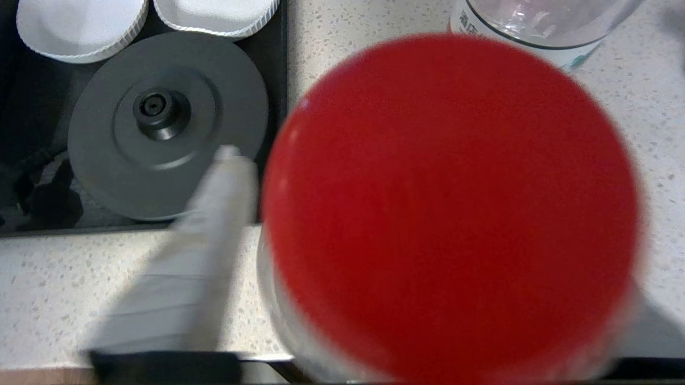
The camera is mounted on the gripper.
A string stretched from the point at (284, 78) to the point at (95, 54) would measure 14.3 cm.
A string stretched from the point at (91, 231) to the point at (126, 236) would measure 2.3 cm.
A string stretched from the point at (8, 236) to the point at (646, 117) would measure 42.6 cm.
Measured from the camera, the point at (51, 254) is 23.7 cm away.
The range from the camera to the point at (8, 236) is 23.9 cm.
The point at (126, 236) is at a depth of 23.8 cm.
